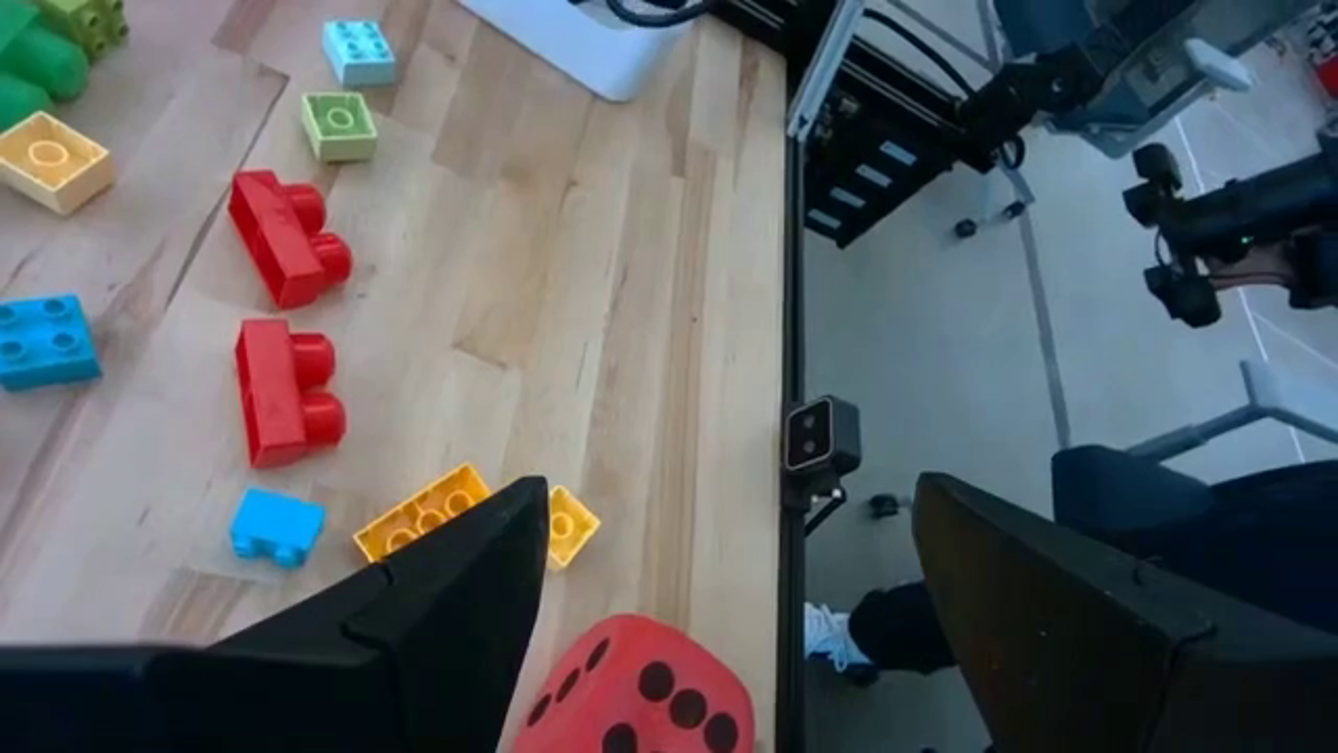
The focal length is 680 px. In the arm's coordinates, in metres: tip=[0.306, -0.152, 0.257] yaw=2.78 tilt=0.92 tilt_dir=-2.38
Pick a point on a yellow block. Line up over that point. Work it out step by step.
Yellow block: pixel (456, 490)
Spot straight below the gripper: (421, 638)
Offset right in the image ~ 0.002 m
Offset up in the image ~ 0.068 m
Image right, in the arm's axes = (cos(yaw), sin(yaw)) = (cos(2.78), sin(2.78)) = (-0.935, 0.354)
Image up, in the arm's axes = (-sin(yaw), cos(yaw)) = (-0.354, -0.935)
Move = offset right * image right + offset up * image up = 0.002 * (-0.935, 0.354) + 0.068 * (-0.354, -0.935) = (-0.026, -0.063) m
New position = tip + move = (0.306, -0.152) + (-0.026, -0.063) = (0.280, -0.215) m
Distance to move = sqrt((-0.026)**2 + (-0.063)**2) = 0.068 m
Lined up before the move (within 0.02 m)? 0.068 >= 0.02, so no
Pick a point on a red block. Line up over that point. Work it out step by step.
Red block: pixel (285, 362)
Spot straight below the gripper: (421, 638)
Offset right in the image ~ -0.085 m
Offset up in the image ~ 0.113 m
Image right, in the arm's axes = (cos(yaw), sin(yaw)) = (cos(2.78), sin(2.78)) = (-0.935, 0.354)
Image up, in the arm's axes = (-sin(yaw), cos(yaw)) = (-0.354, -0.935)
Move = offset right * image right + offset up * image up = -0.085 * (-0.935, 0.354) + 0.113 * (-0.354, -0.935) = (0.039, -0.136) m
New position = tip + move = (0.306, -0.152) + (0.039, -0.136) = (0.345, -0.288) m
Distance to move = sqrt(0.039**2 + (-0.136)**2) = 0.141 m
Lined up before the move (within 0.02 m)? 0.141 >= 0.02, so no
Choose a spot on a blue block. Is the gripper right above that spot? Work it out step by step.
Blue block: pixel (49, 354)
Spot straight below the gripper: (421, 638)
Offset right in the image ~ -0.170 m
Offset up in the image ~ 0.101 m
Image right, in the arm's axes = (cos(yaw), sin(yaw)) = (cos(2.78), sin(2.78)) = (-0.935, 0.354)
Image up, in the arm's axes = (-sin(yaw), cos(yaw)) = (-0.354, -0.935)
Move = offset right * image right + offset up * image up = -0.170 * (-0.935, 0.354) + 0.101 * (-0.354, -0.935) = (0.123, -0.155) m
New position = tip + move = (0.306, -0.152) + (0.123, -0.155) = (0.429, -0.307) m
Distance to move = sqrt(0.123**2 + (-0.155)**2) = 0.198 m
Lined up (within 0.02 m)? 0.198 >= 0.02, so no
